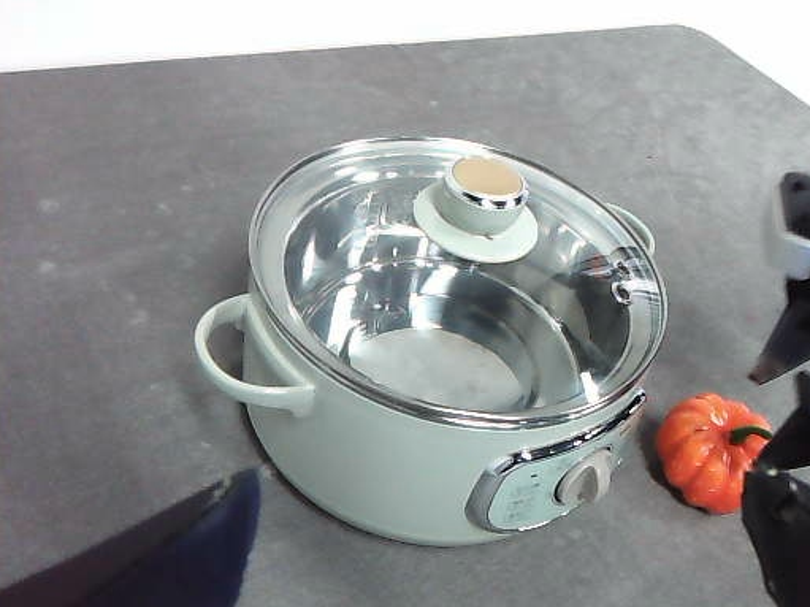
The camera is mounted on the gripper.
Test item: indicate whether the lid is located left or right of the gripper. left
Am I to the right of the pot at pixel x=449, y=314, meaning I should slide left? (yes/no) yes
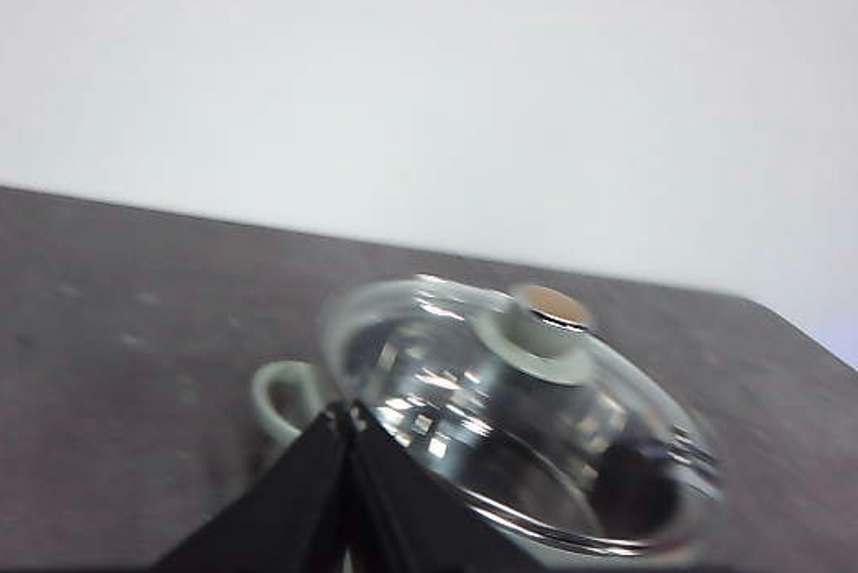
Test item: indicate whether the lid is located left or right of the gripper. right
